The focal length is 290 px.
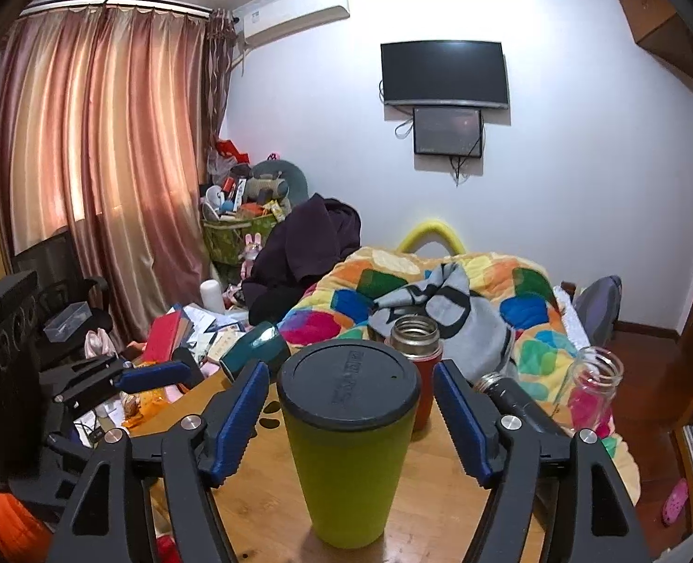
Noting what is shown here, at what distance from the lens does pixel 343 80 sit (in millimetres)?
1604

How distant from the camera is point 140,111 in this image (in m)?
1.295

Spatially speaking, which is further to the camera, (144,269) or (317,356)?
(144,269)

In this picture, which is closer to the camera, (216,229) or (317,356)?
(317,356)

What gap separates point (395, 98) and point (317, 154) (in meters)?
0.682

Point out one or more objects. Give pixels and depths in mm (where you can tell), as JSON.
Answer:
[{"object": "lime-green cup", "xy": [344, 468], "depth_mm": 107}, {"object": "round wooden table", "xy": [437, 533], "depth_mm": 170}, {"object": "clear jar", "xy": [592, 389]}, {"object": "black bottle", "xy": [517, 398], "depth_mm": 250}]

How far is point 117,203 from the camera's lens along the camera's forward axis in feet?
4.310

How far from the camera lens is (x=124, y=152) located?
1278 millimetres

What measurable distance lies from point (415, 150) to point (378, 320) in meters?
1.326

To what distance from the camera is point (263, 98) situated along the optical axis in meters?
1.872

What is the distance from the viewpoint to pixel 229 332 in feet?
2.788

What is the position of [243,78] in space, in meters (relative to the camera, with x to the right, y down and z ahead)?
(-0.859, -1.715, 1.863)

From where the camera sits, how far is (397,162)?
1.702 metres

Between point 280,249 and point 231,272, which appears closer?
point 280,249

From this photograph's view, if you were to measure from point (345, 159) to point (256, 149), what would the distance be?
2.581 ft

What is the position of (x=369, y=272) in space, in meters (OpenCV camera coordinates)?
(0.075, -0.031, 0.943)

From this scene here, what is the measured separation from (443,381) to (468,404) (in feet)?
0.063

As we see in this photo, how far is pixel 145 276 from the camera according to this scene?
150.2 centimetres
